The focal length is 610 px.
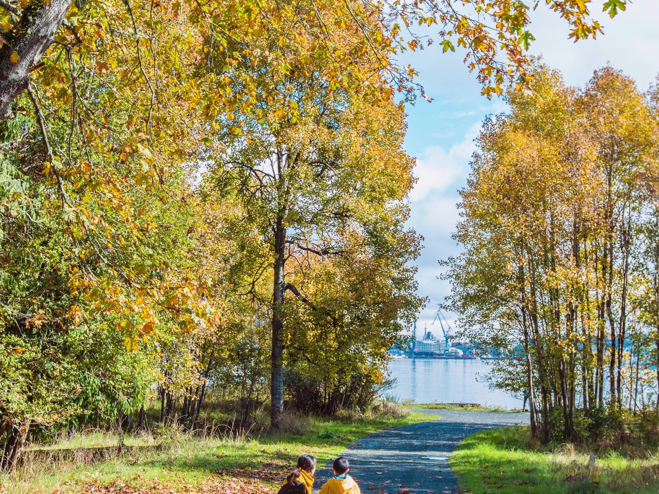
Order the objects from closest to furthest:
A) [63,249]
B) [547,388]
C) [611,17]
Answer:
[611,17]
[63,249]
[547,388]

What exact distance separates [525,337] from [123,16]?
16.9 metres

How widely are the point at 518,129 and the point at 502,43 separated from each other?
63.2ft

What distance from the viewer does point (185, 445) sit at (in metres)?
15.8

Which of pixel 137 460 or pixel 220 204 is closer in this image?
pixel 137 460

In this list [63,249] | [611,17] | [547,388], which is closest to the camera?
[611,17]

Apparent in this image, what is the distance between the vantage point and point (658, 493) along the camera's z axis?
1151 centimetres

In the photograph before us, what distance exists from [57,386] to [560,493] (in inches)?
408

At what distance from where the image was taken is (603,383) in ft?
76.6

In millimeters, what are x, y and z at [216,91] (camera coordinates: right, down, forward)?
(-1586, -2172, 8420)

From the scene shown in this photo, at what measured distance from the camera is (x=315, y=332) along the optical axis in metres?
22.4

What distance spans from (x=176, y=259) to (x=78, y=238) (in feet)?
27.1

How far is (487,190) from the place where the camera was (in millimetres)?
21795

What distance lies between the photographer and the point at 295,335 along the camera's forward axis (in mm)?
21906

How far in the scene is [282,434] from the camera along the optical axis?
68.3 ft

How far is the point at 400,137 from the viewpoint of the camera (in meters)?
25.6

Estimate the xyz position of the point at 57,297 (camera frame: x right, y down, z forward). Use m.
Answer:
(-6.10, 1.13, 13.06)

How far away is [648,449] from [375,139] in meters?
13.6

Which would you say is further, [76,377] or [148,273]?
[76,377]

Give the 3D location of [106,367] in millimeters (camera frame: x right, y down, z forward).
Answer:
(-5165, 2782, 13521)

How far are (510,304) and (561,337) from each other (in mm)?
2390

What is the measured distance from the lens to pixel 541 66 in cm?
2560
